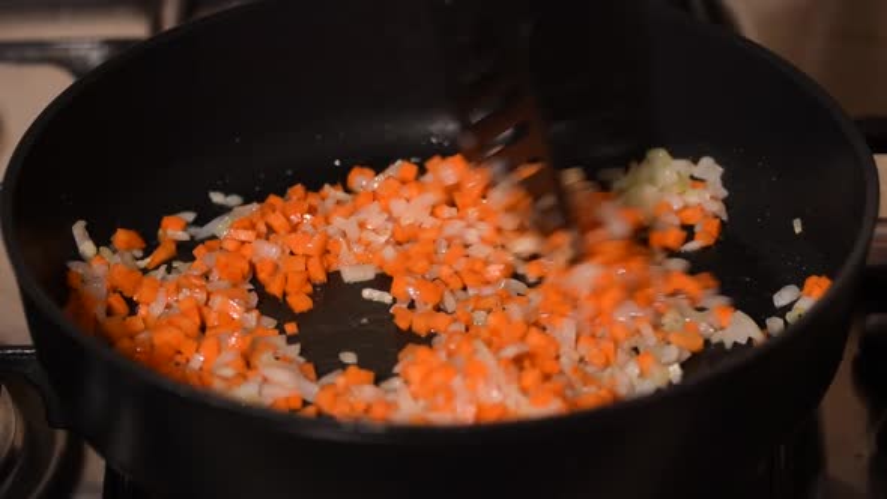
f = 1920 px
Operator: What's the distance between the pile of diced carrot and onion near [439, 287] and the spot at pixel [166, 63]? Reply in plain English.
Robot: Going straight from the pile of diced carrot and onion near [439, 287] to the spot at pixel [166, 63] covers 0.118m.
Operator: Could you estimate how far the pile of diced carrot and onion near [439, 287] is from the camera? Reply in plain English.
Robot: The camera's distance to the pile of diced carrot and onion near [439, 287] comes out to 0.603m.
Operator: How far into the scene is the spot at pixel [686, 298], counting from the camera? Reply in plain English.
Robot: From the viewpoint of this photo, the spot at pixel [686, 298] is 0.598m away.
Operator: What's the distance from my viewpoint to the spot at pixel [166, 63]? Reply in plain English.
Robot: The spot at pixel [166, 63] has a depth from the camera of 0.628m.
